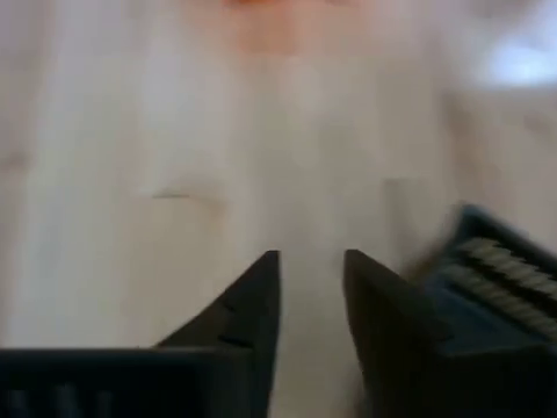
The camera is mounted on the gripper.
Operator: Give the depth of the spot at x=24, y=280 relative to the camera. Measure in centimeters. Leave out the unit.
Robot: 15.9
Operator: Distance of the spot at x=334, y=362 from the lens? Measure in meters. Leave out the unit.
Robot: 0.176
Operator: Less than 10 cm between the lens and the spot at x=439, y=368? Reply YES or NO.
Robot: YES
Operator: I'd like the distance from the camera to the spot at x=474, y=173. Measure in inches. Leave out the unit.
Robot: 9.2
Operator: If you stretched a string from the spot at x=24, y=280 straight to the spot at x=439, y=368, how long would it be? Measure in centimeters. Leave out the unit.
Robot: 16.6
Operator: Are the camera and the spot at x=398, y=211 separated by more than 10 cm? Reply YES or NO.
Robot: YES
